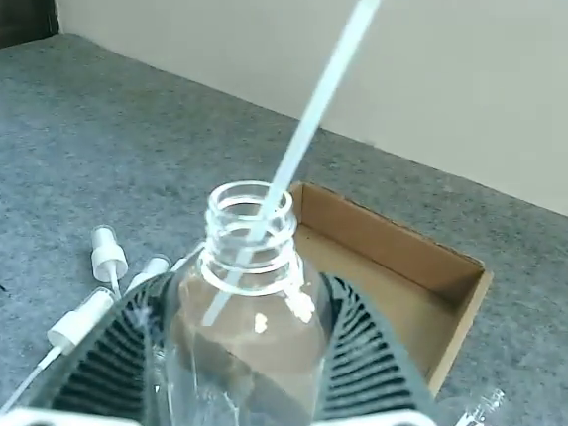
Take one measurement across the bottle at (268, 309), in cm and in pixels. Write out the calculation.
True span ≈ 3.9 cm
Edges: (166, 309), (329, 309)
Apparent span = 329 − 166 = 163 px
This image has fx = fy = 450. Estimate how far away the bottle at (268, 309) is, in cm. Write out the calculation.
Distance = focal length × true span / apparent span = 450 × 3.9 / 163 = 10.8 cm
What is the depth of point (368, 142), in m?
0.493
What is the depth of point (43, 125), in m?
0.478
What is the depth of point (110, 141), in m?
0.461
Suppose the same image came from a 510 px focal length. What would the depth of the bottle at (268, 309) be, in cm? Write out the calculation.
Distance = focal length × true span / apparent span = 510 × 3.9 / 163 = 12.2 cm
